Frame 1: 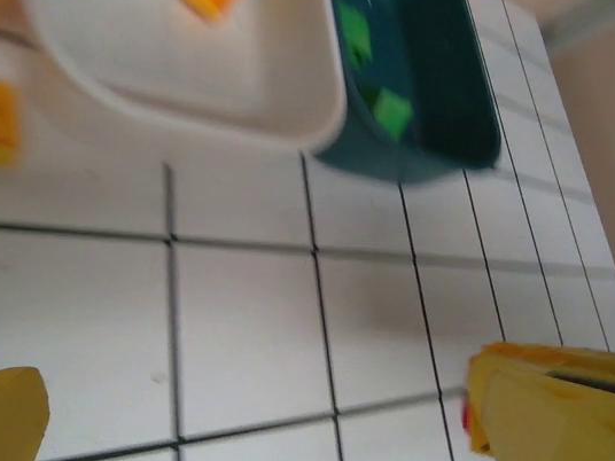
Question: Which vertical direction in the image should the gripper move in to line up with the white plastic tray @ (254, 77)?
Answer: up

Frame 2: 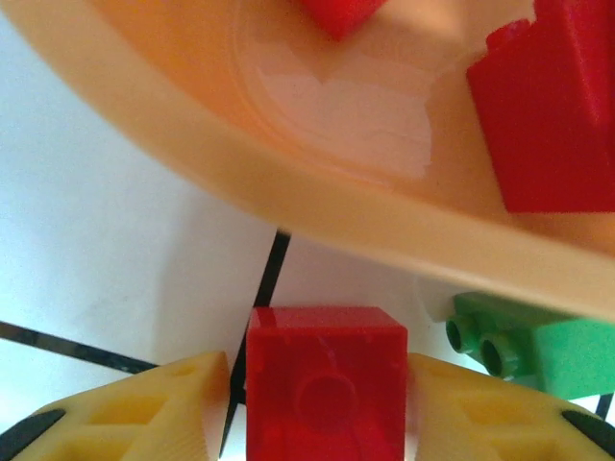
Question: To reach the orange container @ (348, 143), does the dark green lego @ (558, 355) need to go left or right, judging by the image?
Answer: left

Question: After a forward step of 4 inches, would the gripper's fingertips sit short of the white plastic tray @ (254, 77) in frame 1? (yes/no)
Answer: Yes

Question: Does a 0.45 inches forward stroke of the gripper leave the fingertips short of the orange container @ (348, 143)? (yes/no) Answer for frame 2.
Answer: Yes

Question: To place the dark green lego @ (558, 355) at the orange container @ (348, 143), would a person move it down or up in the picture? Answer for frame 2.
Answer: up

